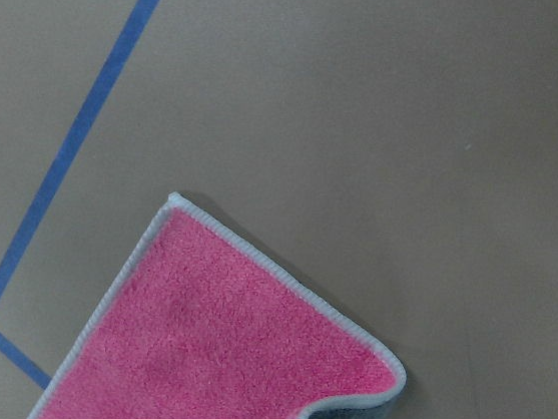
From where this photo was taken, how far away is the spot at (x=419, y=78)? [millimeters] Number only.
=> 205
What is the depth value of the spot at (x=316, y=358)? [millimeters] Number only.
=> 232
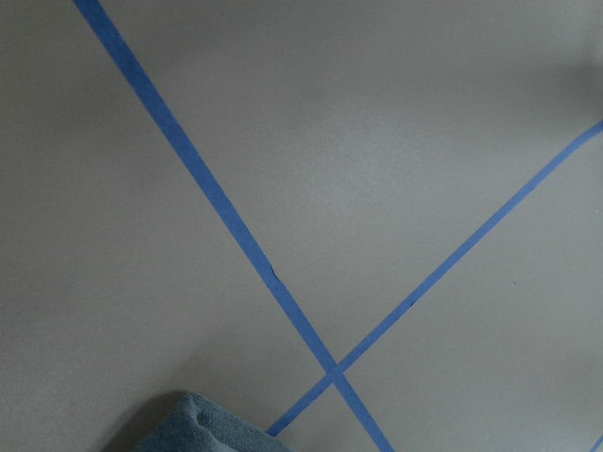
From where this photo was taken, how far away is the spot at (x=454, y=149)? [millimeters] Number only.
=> 335
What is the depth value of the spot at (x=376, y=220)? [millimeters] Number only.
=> 314
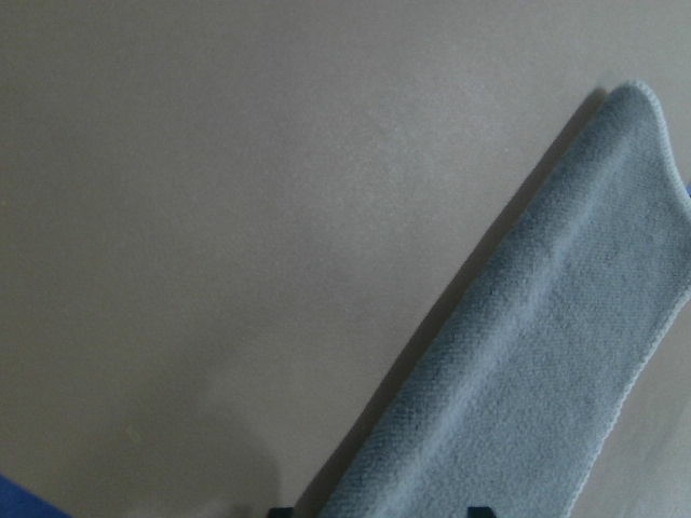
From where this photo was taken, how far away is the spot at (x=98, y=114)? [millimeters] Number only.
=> 129
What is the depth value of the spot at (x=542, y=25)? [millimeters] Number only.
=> 215
